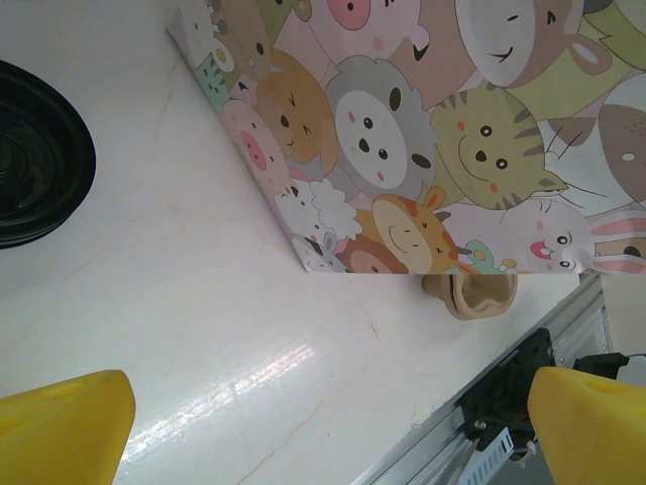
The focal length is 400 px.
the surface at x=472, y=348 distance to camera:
46 centimetres.
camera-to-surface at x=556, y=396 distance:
8 centimetres.
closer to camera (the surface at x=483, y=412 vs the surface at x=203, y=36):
The surface at x=203, y=36.
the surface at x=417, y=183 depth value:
19 centimetres.
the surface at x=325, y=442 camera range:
34 centimetres.
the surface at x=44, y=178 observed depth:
21 centimetres.
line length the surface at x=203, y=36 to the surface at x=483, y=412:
46 centimetres.
